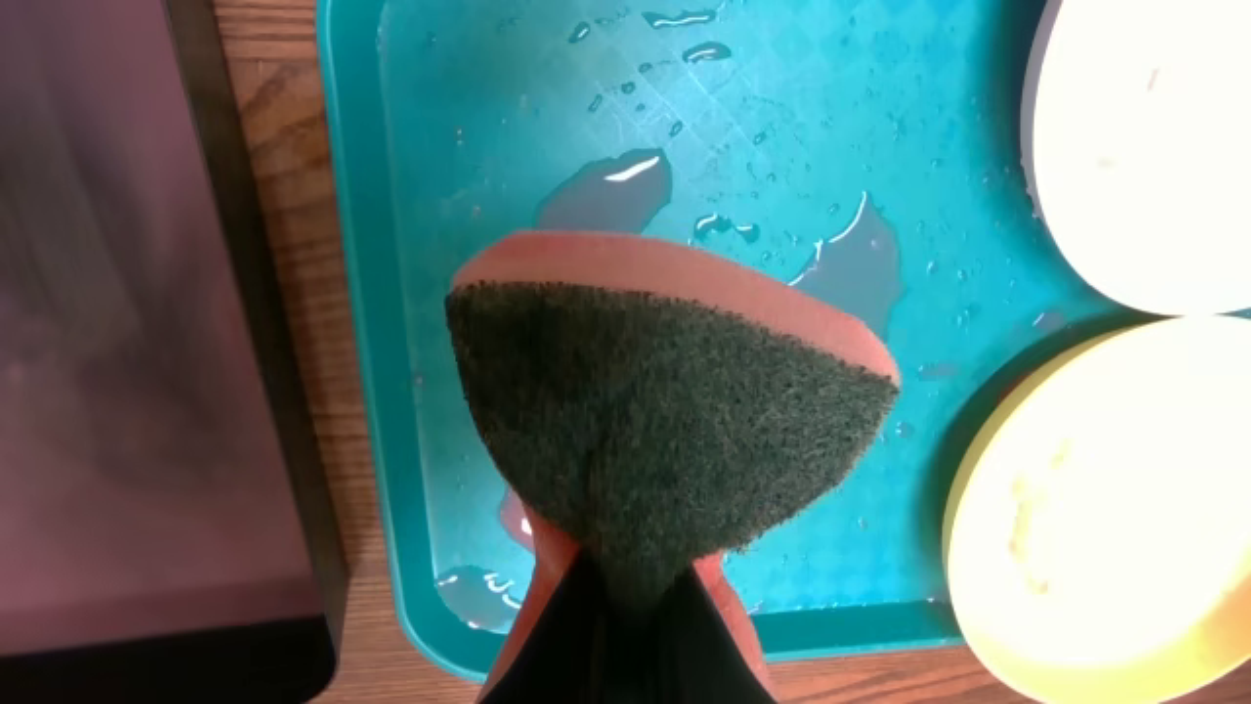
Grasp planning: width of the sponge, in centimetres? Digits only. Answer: 4.3
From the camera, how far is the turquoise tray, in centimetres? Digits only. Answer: 22.4
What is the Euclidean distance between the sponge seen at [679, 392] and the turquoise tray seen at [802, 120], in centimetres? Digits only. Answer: 18.2
